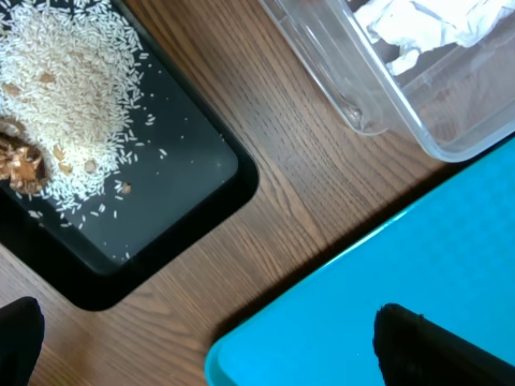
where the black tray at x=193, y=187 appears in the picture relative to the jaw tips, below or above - Above
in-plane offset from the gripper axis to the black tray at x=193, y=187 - Left: 15 mm; down: 52 mm
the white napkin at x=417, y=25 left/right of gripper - Right
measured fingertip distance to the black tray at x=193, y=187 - 205 mm
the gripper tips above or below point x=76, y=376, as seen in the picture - Above
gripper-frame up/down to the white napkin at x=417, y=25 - Up: 72 mm
